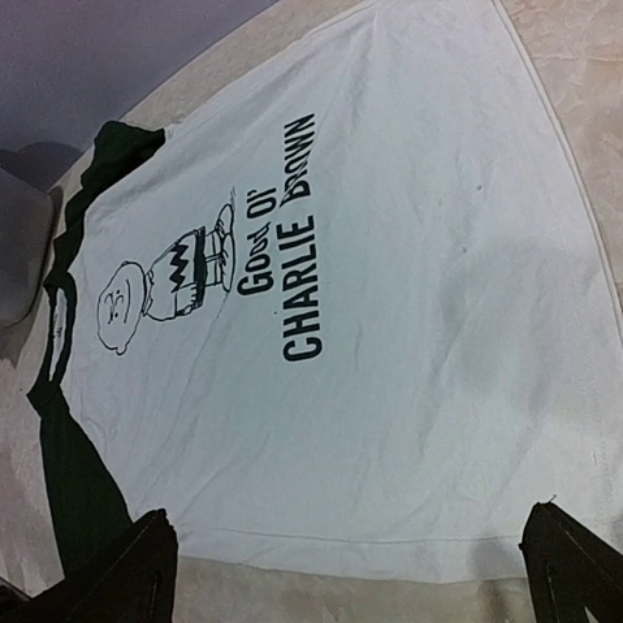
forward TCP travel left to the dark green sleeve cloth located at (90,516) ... 19.0 cm
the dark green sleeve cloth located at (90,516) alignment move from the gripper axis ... 26.7 cm to the left / 26.6 cm down
